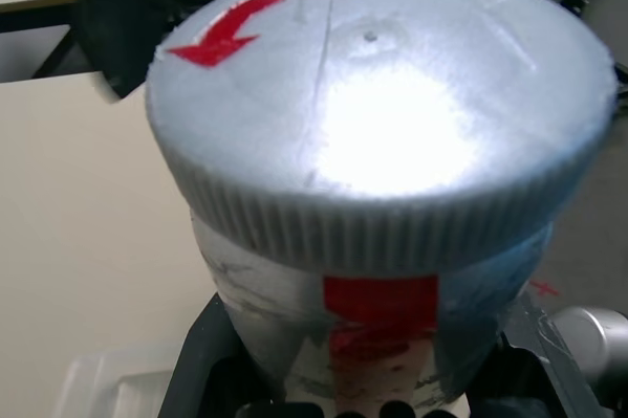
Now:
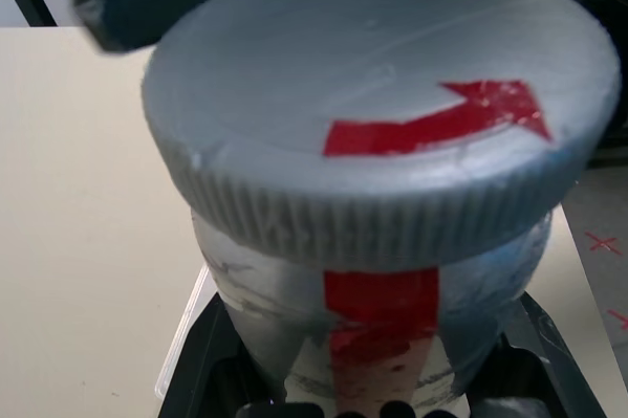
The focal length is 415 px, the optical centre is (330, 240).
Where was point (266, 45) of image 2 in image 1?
out of view
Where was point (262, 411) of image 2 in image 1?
on the gripper
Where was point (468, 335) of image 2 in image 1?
on the gripper
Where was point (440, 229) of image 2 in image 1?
on the gripper
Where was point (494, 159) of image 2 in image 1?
moved
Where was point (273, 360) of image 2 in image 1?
on the gripper
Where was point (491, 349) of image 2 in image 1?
on the gripper
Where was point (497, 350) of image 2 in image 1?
on the gripper
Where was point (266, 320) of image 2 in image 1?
on the gripper
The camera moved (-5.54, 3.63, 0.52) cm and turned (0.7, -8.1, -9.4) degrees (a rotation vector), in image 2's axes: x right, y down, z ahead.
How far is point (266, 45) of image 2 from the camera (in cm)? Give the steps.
Same point in image 1: out of view, so can't triangulate
Depth ≈ 5.7 cm
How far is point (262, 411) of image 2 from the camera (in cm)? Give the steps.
Same point in image 1: it moves with the camera, so can't triangulate
Depth ≈ 6.5 cm
